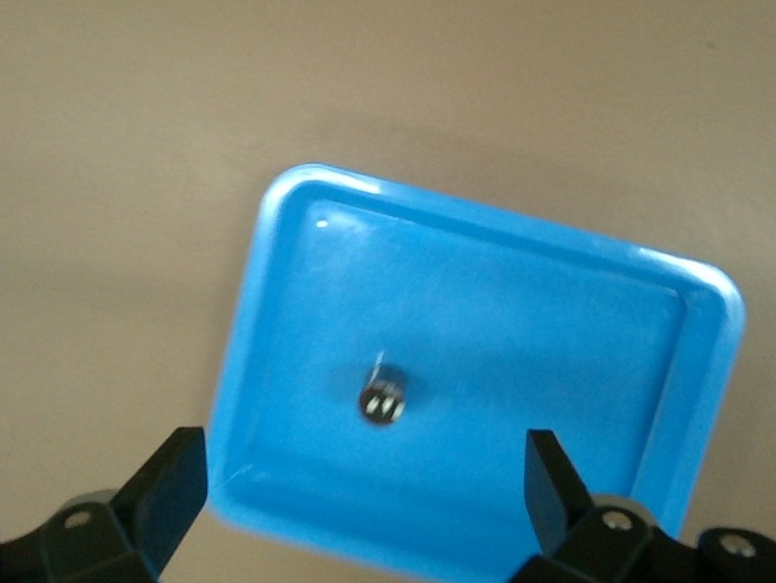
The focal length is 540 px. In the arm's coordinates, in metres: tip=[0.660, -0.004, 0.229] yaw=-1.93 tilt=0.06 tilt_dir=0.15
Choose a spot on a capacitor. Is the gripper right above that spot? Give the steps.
Capacitor: pixel (384, 395)
Where the gripper would land: (396, 329)
Offset right in the image ≈ -0.006 m
Offset up in the image ≈ -0.035 m
Image right, in the arm's axes = (cos(yaw), sin(yaw)) = (cos(-1.93), sin(-1.93)) = (-0.352, -0.936)
Image up, in the arm's axes = (-sin(yaw), cos(yaw)) = (0.936, -0.352)
Move = offset right · image right + offset up · image up = -0.006 · (-0.352, -0.936) + (-0.035) · (0.936, -0.352) = (-0.031, 0.018) m
New position = tip + move = (0.660, -0.004) + (-0.031, 0.018) = (0.629, 0.014) m
Distance to move = √((-0.031)² + 0.018²) = 0.036 m
Lined up (within 0.02 m)? 0.036 ≥ 0.02, so no
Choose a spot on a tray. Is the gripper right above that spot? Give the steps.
Tray: pixel (535, 318)
Where the gripper would land: (396, 329)
Offset right in the image ≈ 0.101 m
Offset up in the image ≈ 0.006 m
Image right, in the arm's axes = (cos(yaw), sin(yaw)) = (cos(-1.93), sin(-1.93)) = (-0.352, -0.936)
Image up, in the arm's axes = (-sin(yaw), cos(yaw)) = (0.936, -0.352)
Move = offset right · image right + offset up · image up = 0.101 · (-0.352, -0.936) + 0.006 · (0.936, -0.352) = (-0.030, -0.097) m
New position = tip + move = (0.660, -0.004) + (-0.030, -0.097) = (0.630, -0.101) m
Distance to move = √((-0.030)² + (-0.097)²) = 0.102 m
Lined up (within 0.02 m)? 0.102 ≥ 0.02, so no
